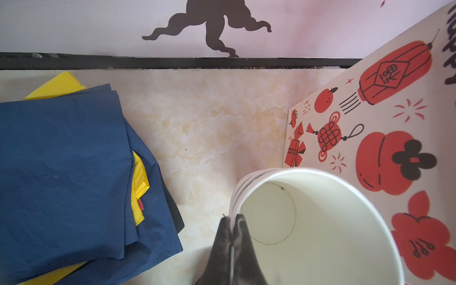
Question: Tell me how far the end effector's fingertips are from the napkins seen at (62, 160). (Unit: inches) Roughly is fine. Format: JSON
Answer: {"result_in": 10}

